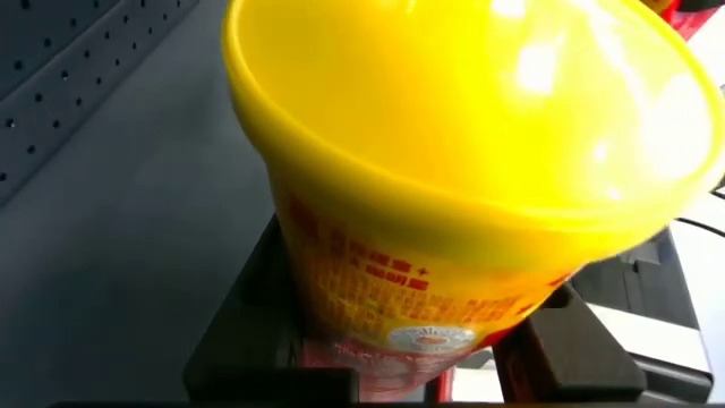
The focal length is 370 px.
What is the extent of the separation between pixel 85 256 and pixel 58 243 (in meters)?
0.020

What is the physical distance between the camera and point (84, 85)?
28.1 cm

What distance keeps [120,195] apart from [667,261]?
612mm

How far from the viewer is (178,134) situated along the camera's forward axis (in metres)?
0.295

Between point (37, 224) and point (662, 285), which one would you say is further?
point (662, 285)

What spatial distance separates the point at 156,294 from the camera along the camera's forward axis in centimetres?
22.1

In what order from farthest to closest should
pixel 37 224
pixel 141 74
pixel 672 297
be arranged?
pixel 672 297 > pixel 141 74 > pixel 37 224

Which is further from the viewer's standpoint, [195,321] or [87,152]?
[87,152]

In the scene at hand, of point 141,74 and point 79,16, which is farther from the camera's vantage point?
point 141,74

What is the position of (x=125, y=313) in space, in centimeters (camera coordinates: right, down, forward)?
(-13.7, 5.9, 21.3)

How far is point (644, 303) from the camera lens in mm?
448

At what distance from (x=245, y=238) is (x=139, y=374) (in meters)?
0.095

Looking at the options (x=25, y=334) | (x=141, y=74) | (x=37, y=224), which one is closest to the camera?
(x=25, y=334)

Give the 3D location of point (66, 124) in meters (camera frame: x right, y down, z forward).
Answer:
(-0.218, -0.063, 0.271)

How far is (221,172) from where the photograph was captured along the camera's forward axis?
0.278m

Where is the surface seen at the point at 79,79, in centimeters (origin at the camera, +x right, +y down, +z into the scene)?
(-21.1, -9.7, 27.5)

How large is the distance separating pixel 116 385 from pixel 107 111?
0.217 m

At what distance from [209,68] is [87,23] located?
94 millimetres

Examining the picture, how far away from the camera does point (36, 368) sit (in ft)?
0.630

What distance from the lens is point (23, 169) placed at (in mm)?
244

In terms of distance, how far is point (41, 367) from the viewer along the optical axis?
0.193m

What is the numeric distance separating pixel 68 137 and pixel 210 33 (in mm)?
173

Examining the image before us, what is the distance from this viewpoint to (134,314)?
0.213m
